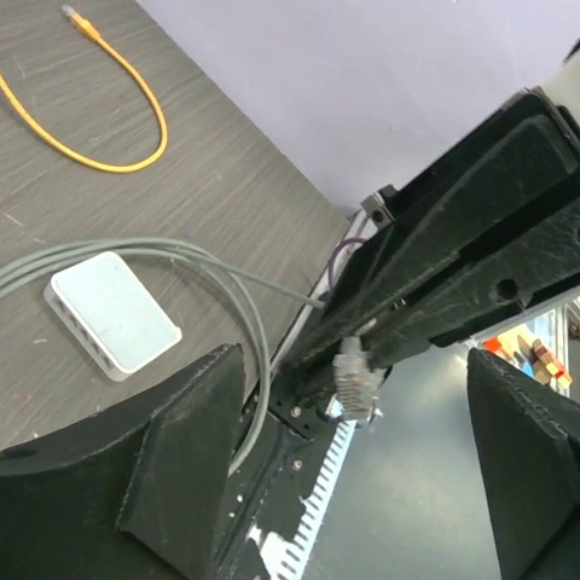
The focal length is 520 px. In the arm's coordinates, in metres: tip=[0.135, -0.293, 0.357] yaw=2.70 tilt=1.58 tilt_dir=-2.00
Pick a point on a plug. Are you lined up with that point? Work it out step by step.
Plug: pixel (358, 384)
Where the gripper would land if lowered straight down: (17, 568)
Error right in the picture ≈ 0.024 m
Error up in the picture ≈ 0.012 m
Picture right, in the arm's axes = (cos(yaw), sin(yaw)) = (cos(2.70), sin(2.70)) = (-0.904, 0.427)
Picture up, in the arm's axes = (-sin(yaw), cos(yaw)) = (-0.427, -0.904)
Move = error right × picture right + error up × picture up = 0.024 × (-0.904, 0.427) + 0.012 × (-0.427, -0.904) = (-0.027, -0.001) m
New position = tip + move = (0.135, -0.293) + (-0.027, -0.001) = (0.108, -0.294) m
Distance to move = √((-0.027)² + (-0.001)²) = 0.027 m
Lined up (within 0.02 m)? 0.027 ≥ 0.02, so no
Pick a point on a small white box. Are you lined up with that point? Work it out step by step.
Small white box: pixel (112, 318)
Where the gripper would land if lowered straight down: (17, 568)
Error right in the picture ≈ -0.007 m (measured parallel to the ground, though from here the point appears right of the landing spot)
Error up in the picture ≈ 0.189 m
Picture right, in the arm's axes = (cos(yaw), sin(yaw)) = (cos(2.70), sin(2.70)) = (-0.904, 0.427)
Picture up, in the arm's axes = (-sin(yaw), cos(yaw)) = (-0.427, -0.904)
Move = error right × picture right + error up × picture up = -0.007 × (-0.904, 0.427) + 0.189 × (-0.427, -0.904) = (-0.074, -0.174) m
New position = tip + move = (0.135, -0.293) + (-0.074, -0.174) = (0.061, -0.467) m
Distance to move = √((-0.074)² + (-0.174)²) = 0.189 m
Lined up (within 0.02 m)? 0.189 ≥ 0.02, so no
